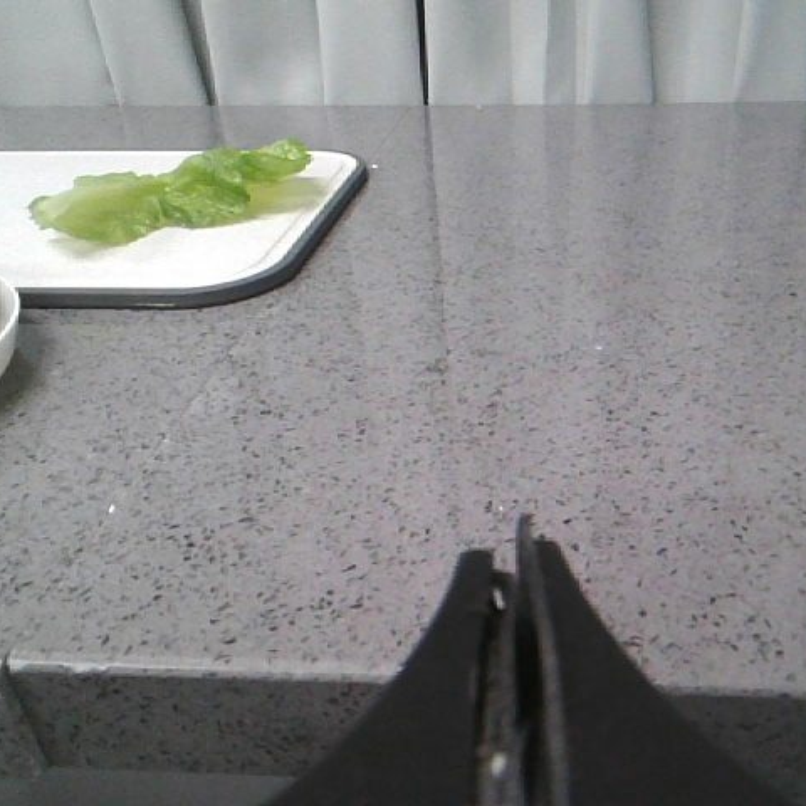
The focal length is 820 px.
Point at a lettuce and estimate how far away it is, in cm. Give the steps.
Position in the image: (175, 188)
Opposite edges: (37, 223), (303, 170)
Apparent size = √((303 − 37)² + (223 − 170)²) = 271 px
Physical size ≈ 14.2 cm
Depth = focal length × physical size ÷ apparent size = 820 × 14.2 ÷ 271 = 43.0 cm
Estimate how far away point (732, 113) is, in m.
0.688
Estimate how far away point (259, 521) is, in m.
0.240
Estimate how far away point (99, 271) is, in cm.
39.2
